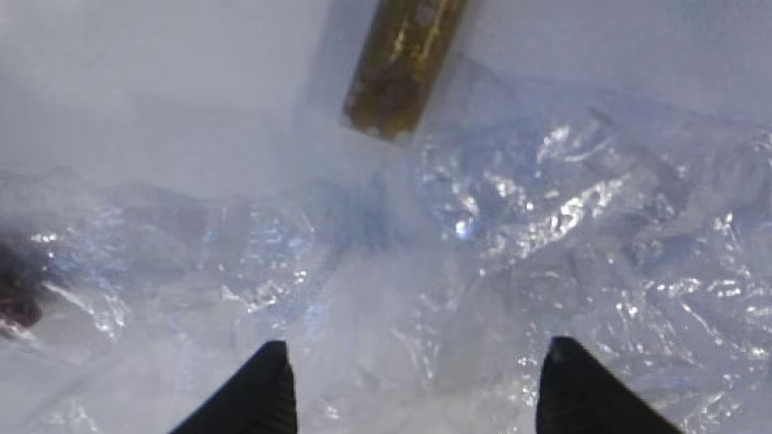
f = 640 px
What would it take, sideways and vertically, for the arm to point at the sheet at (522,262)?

You'd go 0.024 m right and 0.007 m up.

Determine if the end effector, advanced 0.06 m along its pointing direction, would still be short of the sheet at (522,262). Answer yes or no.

No.

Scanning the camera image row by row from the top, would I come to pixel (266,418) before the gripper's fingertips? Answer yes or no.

No.

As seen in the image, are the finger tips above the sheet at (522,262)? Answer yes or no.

No.

